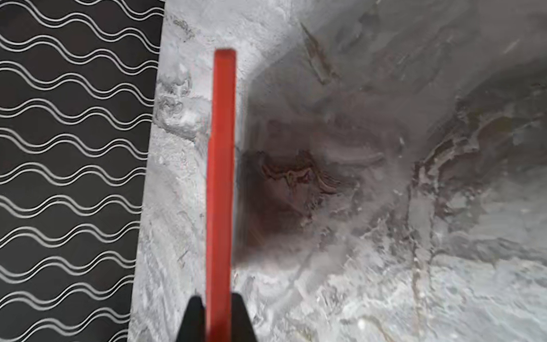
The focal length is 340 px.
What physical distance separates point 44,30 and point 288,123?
383mm

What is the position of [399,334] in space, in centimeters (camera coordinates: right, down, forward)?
(6.3, 7.7, 20.2)

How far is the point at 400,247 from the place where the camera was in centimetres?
20.1

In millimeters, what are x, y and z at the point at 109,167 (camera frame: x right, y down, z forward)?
(-254, -5, 492)

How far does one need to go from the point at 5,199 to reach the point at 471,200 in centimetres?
50.4

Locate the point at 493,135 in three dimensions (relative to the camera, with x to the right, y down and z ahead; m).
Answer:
(0.096, -0.017, 0.169)

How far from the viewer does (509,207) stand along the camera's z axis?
0.546 feet

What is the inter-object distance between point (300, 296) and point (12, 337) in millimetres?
440

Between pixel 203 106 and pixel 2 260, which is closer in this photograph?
pixel 203 106

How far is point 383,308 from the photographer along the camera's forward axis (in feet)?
0.68

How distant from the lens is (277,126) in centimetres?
27.4

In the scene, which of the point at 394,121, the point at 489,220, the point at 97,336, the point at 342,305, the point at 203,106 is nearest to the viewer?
the point at 489,220

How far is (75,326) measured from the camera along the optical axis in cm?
49.6

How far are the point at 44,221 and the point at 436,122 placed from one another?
1.596ft

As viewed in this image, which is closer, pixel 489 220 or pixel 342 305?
pixel 489 220

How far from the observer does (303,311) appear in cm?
25.0

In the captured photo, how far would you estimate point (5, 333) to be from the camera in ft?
1.43

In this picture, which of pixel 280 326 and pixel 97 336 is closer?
pixel 280 326

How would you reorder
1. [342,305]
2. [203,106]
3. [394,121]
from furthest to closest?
[203,106] → [342,305] → [394,121]

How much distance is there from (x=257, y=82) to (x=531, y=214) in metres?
0.20

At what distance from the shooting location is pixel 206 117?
0.36 m

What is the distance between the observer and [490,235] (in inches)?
6.77

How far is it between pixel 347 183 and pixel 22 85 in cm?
43.3
